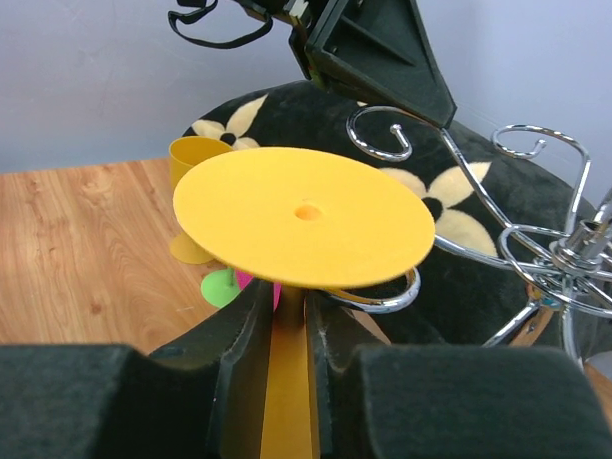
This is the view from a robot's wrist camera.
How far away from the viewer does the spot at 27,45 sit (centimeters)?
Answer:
61
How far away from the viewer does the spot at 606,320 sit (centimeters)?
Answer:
44
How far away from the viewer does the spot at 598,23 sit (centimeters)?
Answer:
51
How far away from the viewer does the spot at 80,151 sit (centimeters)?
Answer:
74
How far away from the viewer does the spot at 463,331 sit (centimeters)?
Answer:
35
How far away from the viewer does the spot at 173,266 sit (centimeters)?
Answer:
56
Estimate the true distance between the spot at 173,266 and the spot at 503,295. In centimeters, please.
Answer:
42
